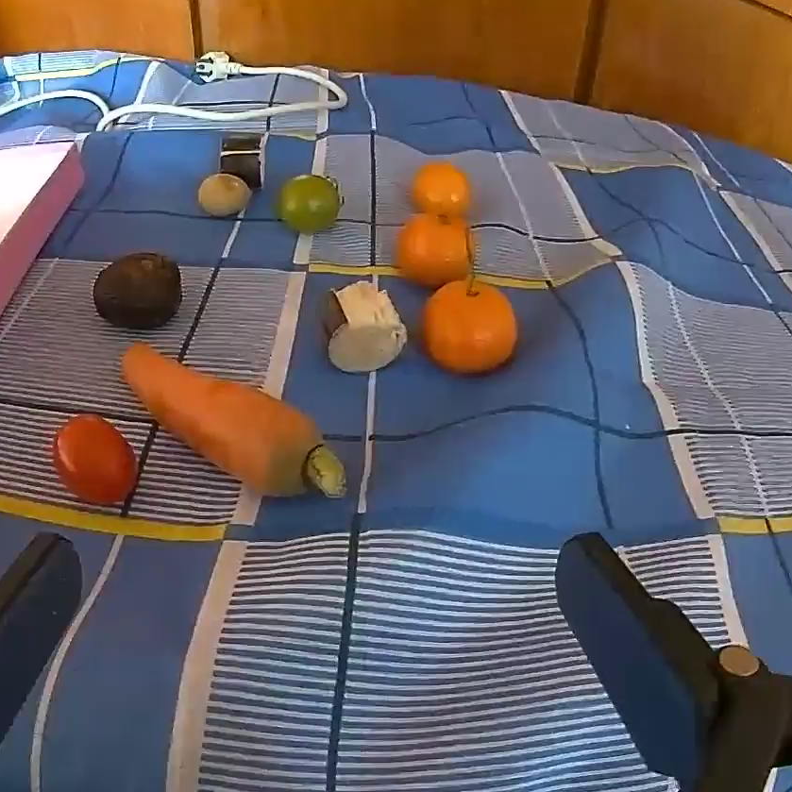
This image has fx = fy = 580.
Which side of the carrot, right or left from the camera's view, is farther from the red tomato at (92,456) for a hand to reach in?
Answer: right
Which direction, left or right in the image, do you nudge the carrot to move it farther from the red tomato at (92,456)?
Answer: right
